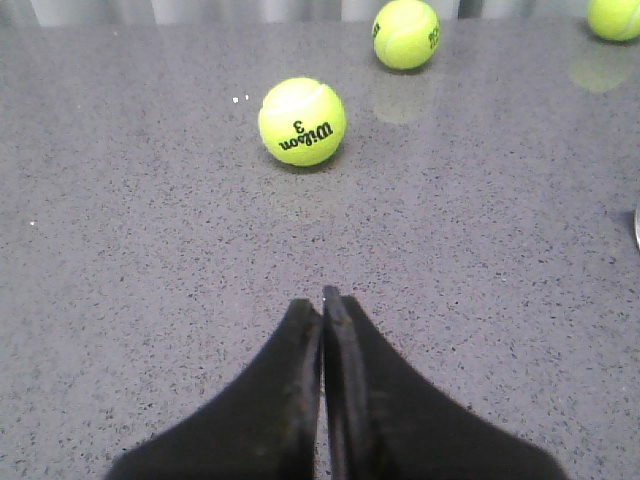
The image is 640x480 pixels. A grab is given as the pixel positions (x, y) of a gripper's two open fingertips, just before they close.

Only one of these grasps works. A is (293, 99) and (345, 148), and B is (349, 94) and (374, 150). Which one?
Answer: A

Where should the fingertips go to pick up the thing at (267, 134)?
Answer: [[250, 131], [353, 120]]

